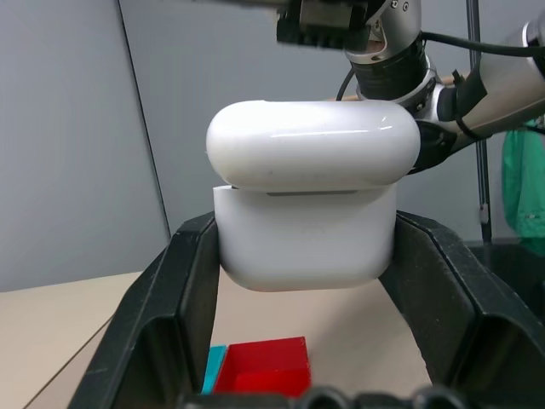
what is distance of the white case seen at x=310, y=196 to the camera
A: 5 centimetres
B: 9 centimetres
B: 9 centimetres
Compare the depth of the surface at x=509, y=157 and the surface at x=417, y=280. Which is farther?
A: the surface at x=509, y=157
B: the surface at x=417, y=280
A: the surface at x=509, y=157
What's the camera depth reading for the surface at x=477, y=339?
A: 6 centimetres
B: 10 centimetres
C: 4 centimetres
A: 6 centimetres
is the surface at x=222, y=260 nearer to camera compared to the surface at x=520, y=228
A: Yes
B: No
A: Yes
